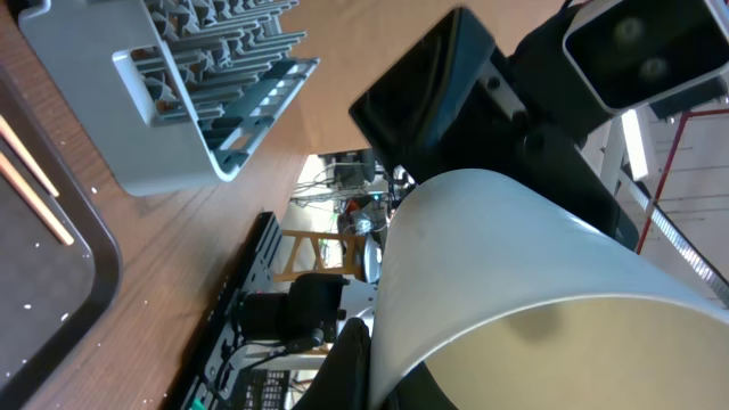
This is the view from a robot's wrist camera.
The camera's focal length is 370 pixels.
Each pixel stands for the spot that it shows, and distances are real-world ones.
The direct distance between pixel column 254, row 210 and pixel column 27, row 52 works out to 37.0 cm.
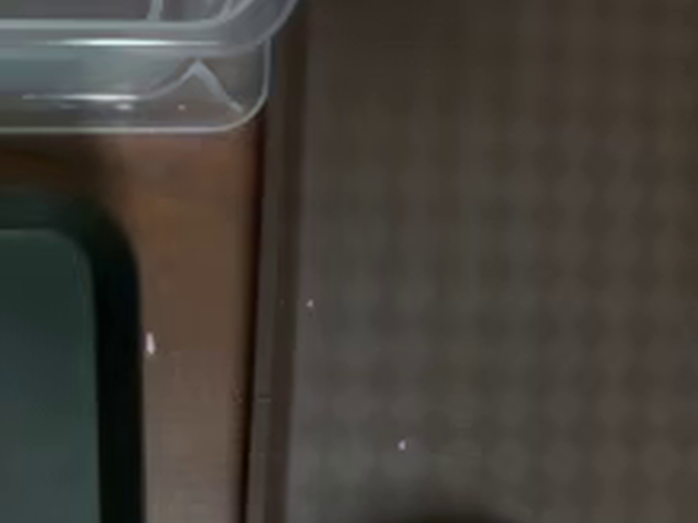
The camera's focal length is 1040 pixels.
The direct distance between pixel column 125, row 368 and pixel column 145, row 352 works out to 0.7 cm.
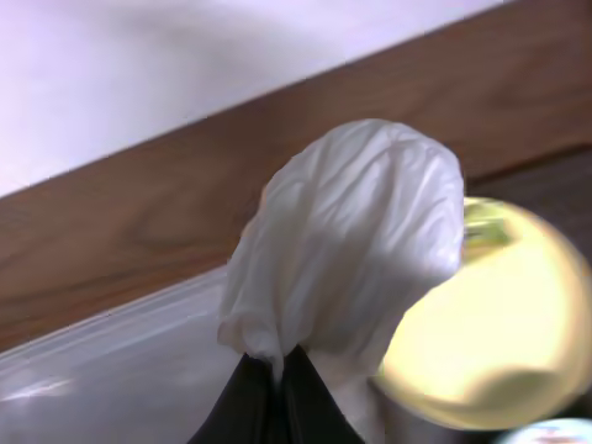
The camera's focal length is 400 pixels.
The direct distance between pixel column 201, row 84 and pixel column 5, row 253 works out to 27.5 cm.
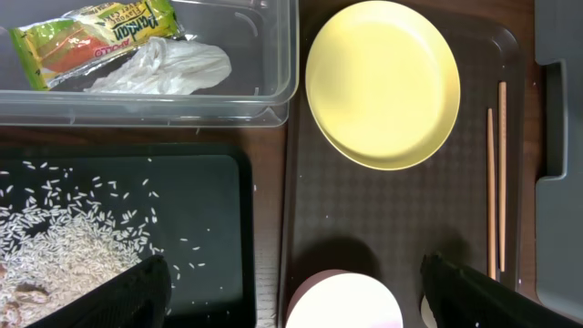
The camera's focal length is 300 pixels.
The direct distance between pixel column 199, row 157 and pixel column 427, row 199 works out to 26.5 cm.
